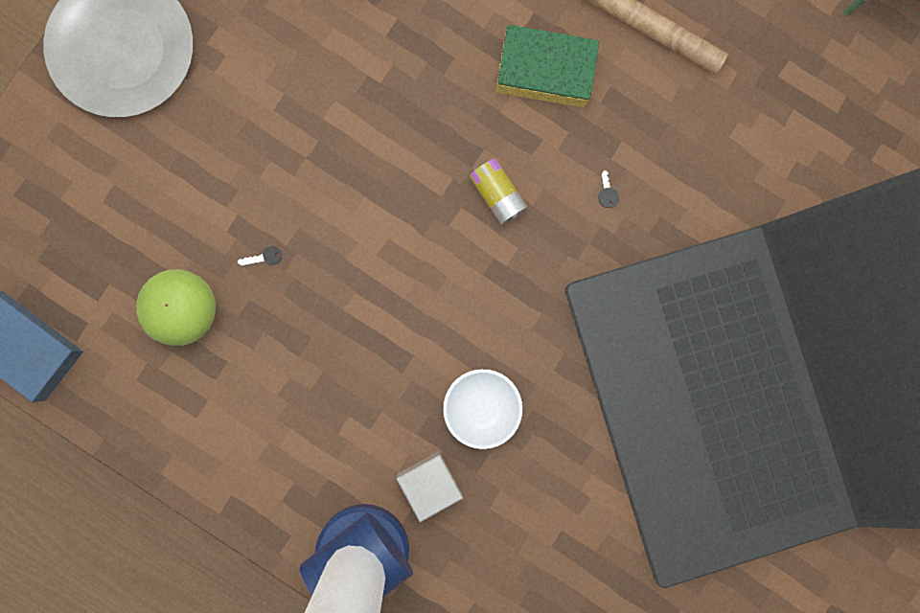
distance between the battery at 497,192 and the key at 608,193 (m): 0.123
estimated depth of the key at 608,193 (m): 1.007
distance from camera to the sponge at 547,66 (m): 0.982
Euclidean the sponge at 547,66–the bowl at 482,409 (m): 0.361
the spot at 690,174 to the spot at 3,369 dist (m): 0.730
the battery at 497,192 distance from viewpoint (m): 0.973
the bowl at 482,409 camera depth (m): 0.987
